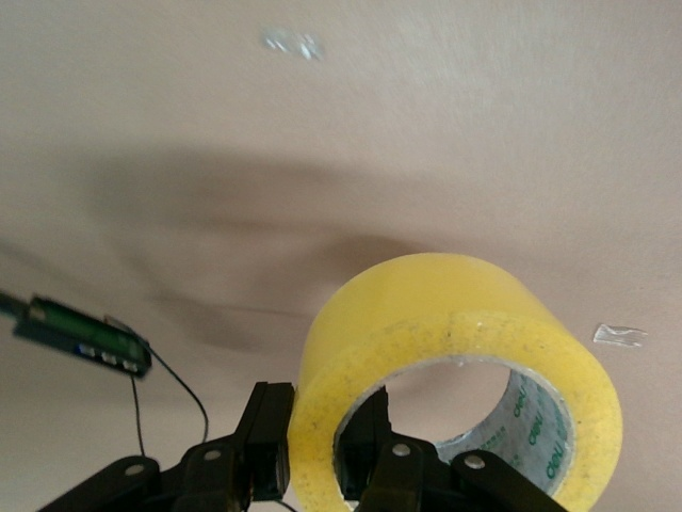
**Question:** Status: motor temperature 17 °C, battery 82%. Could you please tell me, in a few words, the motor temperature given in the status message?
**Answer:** 17 °C

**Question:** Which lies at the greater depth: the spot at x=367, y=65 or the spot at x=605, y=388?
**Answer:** The spot at x=367, y=65

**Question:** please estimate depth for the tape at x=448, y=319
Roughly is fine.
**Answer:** 104 mm

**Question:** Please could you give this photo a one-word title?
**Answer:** Tape

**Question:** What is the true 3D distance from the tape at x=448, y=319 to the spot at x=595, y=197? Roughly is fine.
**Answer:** 164 mm

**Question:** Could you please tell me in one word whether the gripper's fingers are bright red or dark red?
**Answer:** Black

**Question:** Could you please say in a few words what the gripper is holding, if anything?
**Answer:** A roll of yellow tape

